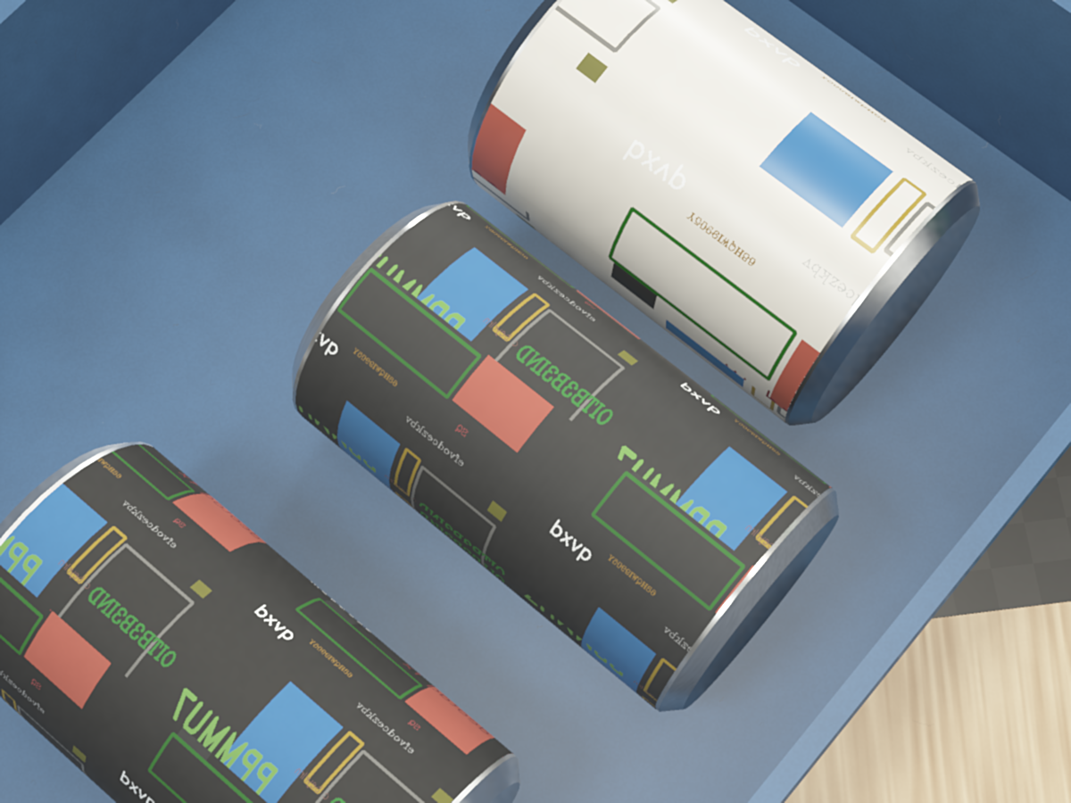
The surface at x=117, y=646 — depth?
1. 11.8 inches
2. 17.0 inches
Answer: 2. 17.0 inches
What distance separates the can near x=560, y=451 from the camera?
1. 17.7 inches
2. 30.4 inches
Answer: 1. 17.7 inches
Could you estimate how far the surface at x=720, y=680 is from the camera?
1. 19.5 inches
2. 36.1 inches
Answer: 1. 19.5 inches
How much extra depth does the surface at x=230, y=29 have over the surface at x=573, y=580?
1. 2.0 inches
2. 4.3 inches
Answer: 2. 4.3 inches
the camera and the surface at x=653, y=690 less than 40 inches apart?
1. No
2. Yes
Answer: 2. Yes
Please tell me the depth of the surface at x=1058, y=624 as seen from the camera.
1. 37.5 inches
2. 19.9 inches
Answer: 2. 19.9 inches
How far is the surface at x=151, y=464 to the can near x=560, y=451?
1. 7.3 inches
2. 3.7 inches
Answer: 2. 3.7 inches
